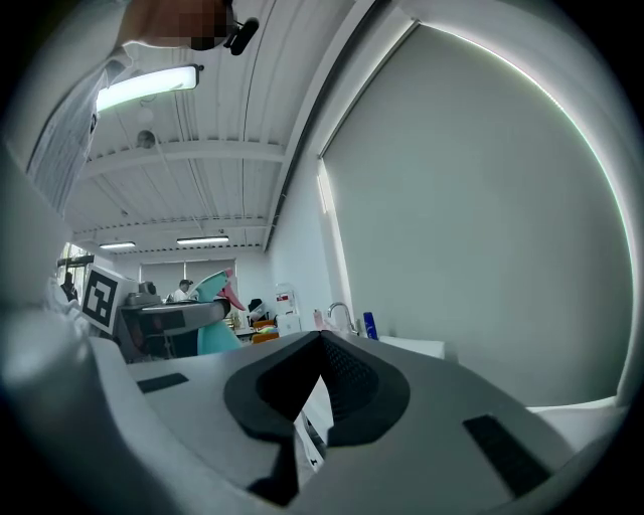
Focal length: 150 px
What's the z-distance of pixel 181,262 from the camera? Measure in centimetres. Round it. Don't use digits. Four hundred one centimetres
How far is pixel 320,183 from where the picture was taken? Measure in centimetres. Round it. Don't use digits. One hundred forty-nine centimetres
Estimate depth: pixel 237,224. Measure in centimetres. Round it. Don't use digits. Three hundred thirteen centimetres
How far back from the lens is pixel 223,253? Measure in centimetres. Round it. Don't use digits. Four hundred fifty-five centimetres
